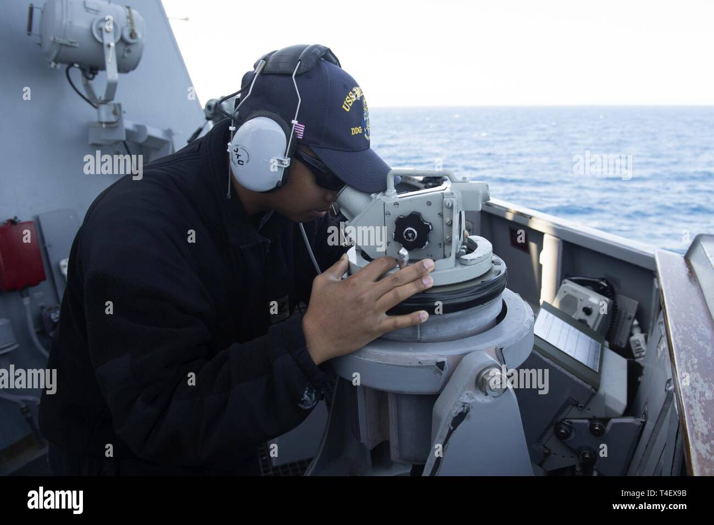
I want to know how far the printed form on clipboard at (569, 342) is from the camera. No need to be exact. Don't use digits. Answer: One hundred fifty-two centimetres.
For this image, determine the depth of the white ear protection headset at (269, 127). No need to be exact. Don't use digits. Answer: One hundred six centimetres.
distance the black sunglasses at (320, 171) and the navy blue ball cap at (325, 120)
No need to be exact. Don't use digits. Answer: Eight centimetres.
What's the depth to the spot at (355, 365)? No need to be exact. Don't use digits. Answer: One hundred two centimetres.
What's the camera's distance to the navy blue ball cap at (325, 120)? No need to be exact. Don't use digits. Answer: One hundred ten centimetres.
How far is the black sunglasses at (320, 171) from where the picture was taken? No need to be exact. Don't use digits. Answer: One hundred twelve centimetres.
